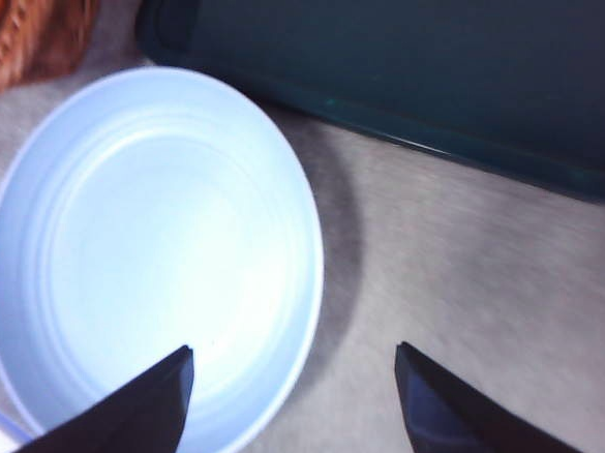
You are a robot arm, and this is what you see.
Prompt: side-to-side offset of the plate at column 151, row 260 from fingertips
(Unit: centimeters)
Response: From here, 7.9 centimeters to the left.

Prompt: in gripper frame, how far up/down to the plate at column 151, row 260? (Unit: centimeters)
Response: Move the gripper 2.7 centimeters down.

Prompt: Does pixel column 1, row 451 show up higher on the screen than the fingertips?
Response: No.

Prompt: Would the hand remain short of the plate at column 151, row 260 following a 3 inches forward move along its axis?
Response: yes

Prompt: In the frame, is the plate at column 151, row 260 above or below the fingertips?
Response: The plate at column 151, row 260 appears above the fingertips in the frame.

